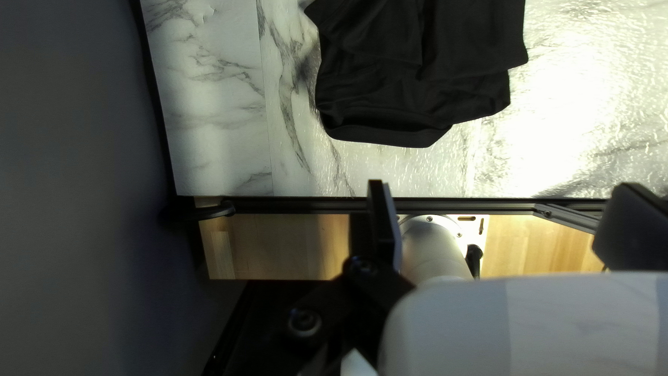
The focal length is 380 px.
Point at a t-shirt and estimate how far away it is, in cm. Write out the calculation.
Position in the image: (421, 55)
Edge pixels: (318, 73), (507, 73)
Apparent size = 507 − 318 = 189 px
Actual size ≈ 24.8 cm
Depth = focal length × actual size ÷ apparent size = 380 × 24.8 ÷ 189 = 49.9 cm
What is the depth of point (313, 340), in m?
0.09
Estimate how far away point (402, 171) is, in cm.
57.0
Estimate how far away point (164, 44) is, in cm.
52.0
